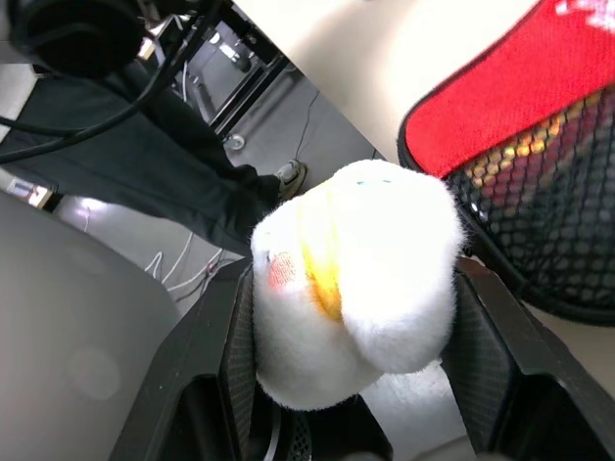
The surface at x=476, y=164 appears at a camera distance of 14 centimetres.
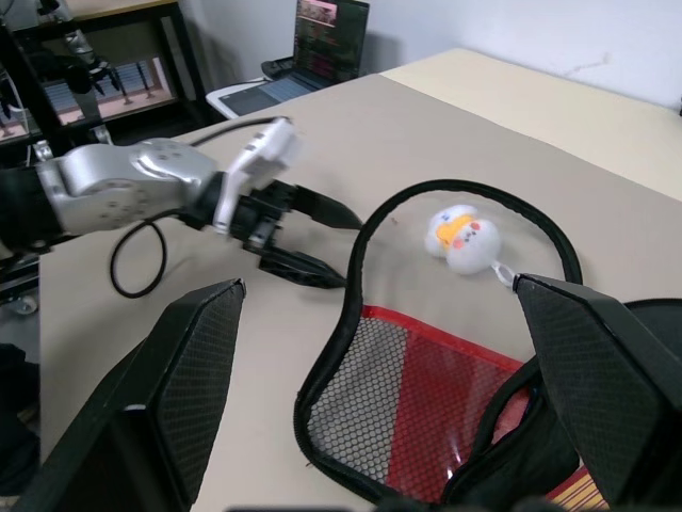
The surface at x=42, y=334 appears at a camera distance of 37 centimetres.
